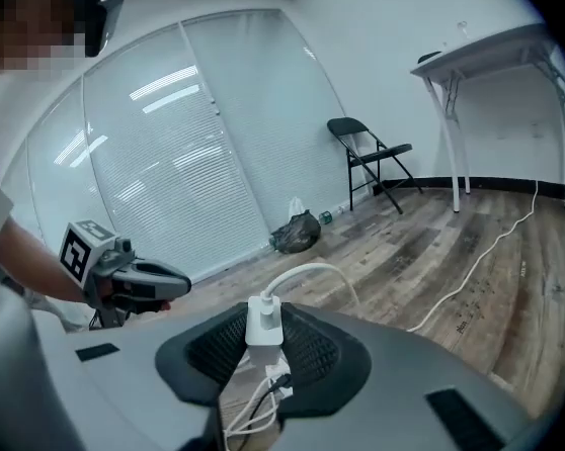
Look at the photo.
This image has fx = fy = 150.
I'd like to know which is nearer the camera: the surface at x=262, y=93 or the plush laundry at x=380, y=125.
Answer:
I can't see the plush laundry here.
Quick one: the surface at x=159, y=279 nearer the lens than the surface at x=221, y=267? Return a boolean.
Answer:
true
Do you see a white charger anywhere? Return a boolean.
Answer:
true
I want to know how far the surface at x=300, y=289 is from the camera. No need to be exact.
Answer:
~0.64 m
